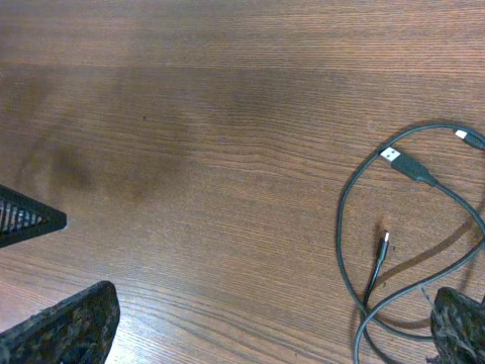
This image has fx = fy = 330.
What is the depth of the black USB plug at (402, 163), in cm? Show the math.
True size ≈ 4.9 cm
Edges: (382, 152), (436, 181)
Size in the image = √((436 - 382)² + (181 - 152)²) = 61 px
Depth = focal length × true size / size in the image = 330 × 4.9 / 61 = 26.5 cm
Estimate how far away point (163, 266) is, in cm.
32.8
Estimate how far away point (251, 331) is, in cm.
28.8
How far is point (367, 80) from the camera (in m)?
0.299
